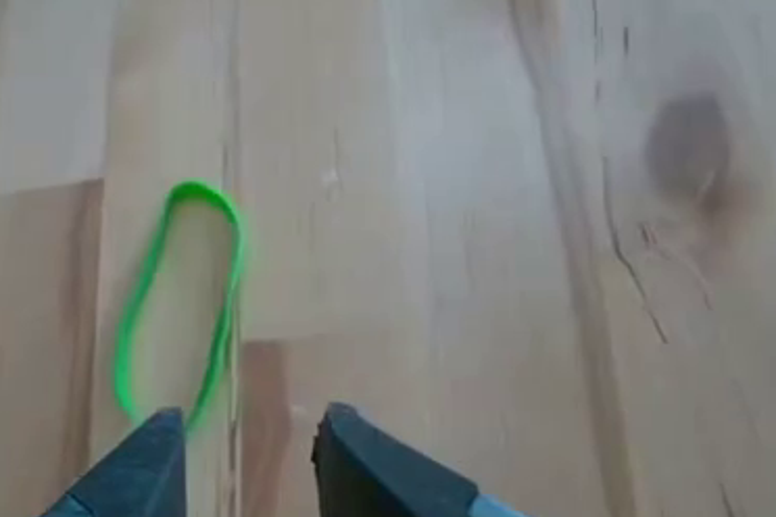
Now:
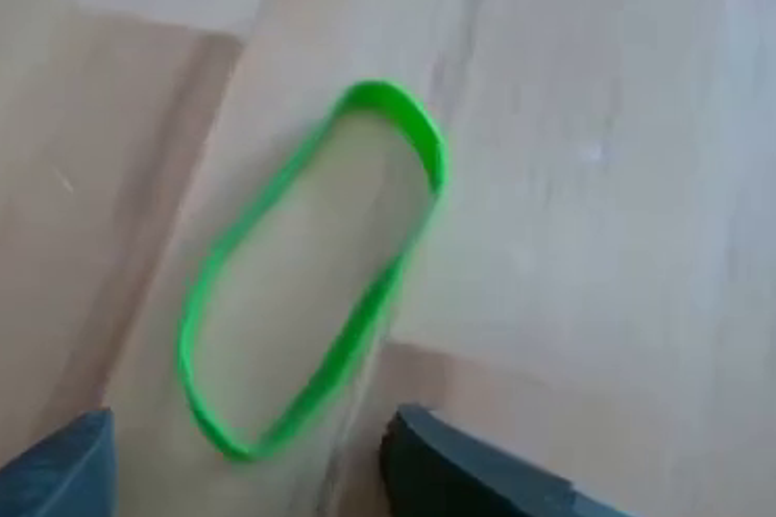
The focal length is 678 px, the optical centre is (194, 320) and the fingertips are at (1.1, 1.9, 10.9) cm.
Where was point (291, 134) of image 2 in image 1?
[146, 231]
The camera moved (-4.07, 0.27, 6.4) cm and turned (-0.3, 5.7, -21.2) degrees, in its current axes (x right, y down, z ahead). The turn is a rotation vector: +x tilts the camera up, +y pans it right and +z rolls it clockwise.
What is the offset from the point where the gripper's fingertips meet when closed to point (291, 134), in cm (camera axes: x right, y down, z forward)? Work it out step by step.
In image 1: (146, 231)
Lens distortion: small
With the camera's turn undone = (146, 231) rotated by (0.3, -5.7, 21.2) degrees = (116, 203)
Disparity in x = 116 - 291 = -175 px
Pixels from centre = 116 - 194 = -78 px
Depth = (focal length * move right - pixels from centre * move ahead) / disparity = (678 * (-4.07) - (-78) * 6.4) / (-175) = (-2759.46 - (-499.2)) / (-175) = -2260.26 / (-175) = 12.9 cm
Right of the camera = (x - centre x) * depth / focal length = (291 - 194) * 12.9 / 678 = 1.8 cm
Down from the camera = (y - centre y) * depth / focal length = (134 - 320) * 12.9 / 678 = -3.5 cm
From the fingertips = (right, down, depth) - fingertips = (1.8, -3.5, 12.9) - (1.1, 1.9, 10.9) = (0.7, -5.4, 2.0) cm
Between the fingers? no
